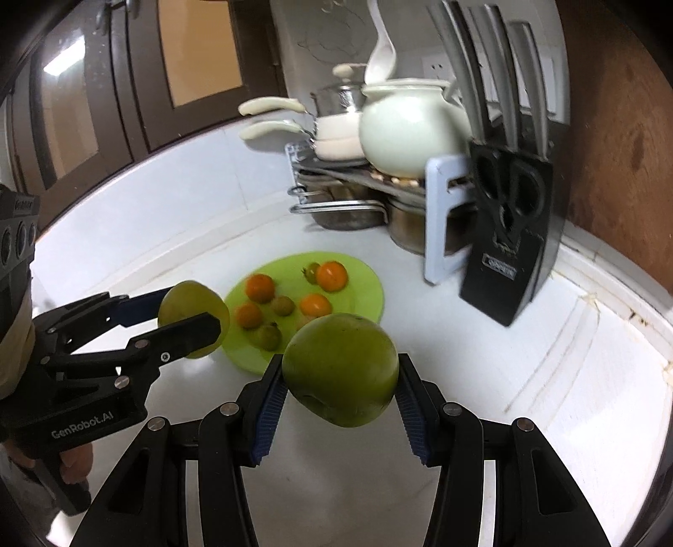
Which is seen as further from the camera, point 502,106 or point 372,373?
point 502,106

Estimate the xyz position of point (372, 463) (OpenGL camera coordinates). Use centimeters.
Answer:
(2.7, -14.7, -18.2)

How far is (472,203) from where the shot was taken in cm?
31.3

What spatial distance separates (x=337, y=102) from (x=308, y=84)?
0.586ft

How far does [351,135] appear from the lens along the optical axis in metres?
0.375

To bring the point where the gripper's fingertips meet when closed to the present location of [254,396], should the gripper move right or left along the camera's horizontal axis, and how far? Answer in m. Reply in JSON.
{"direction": "left", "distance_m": 0.032}

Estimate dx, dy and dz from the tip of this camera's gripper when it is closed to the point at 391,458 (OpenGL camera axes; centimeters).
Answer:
(4.2, -10.7, -5.3)

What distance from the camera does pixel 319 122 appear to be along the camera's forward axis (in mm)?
397

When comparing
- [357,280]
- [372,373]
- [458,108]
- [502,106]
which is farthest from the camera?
[357,280]

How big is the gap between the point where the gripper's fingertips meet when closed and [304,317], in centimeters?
17.3

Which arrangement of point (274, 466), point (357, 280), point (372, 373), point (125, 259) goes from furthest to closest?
point (125, 259)
point (357, 280)
point (274, 466)
point (372, 373)

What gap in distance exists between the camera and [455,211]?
12.52 inches

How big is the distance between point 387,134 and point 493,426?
0.973 feet

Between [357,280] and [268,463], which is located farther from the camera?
[357,280]

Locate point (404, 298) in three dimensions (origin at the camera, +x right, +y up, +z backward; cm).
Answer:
(8.3, -1.3, -32.9)

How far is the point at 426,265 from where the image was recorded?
12.12 inches

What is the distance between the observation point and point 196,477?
17.5 cm

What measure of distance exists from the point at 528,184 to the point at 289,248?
0.404m

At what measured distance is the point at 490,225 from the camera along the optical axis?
237 mm

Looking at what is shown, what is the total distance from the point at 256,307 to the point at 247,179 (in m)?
0.351

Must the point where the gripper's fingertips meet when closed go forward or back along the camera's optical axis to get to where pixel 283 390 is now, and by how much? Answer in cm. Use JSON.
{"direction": "back", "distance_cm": 2.5}

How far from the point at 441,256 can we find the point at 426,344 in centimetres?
10.9

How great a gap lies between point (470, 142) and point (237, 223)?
0.502 m

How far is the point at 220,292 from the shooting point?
0.401m

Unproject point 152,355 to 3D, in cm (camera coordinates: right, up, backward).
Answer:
(-8.6, -3.0, -9.3)

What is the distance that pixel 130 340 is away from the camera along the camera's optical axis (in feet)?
0.299

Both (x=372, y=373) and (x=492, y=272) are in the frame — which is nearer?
(x=372, y=373)
